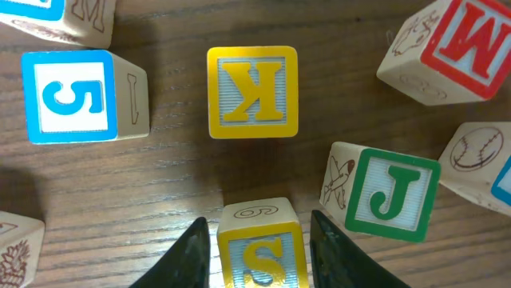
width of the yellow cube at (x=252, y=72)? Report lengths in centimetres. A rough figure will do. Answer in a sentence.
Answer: That'd be about 3 cm.
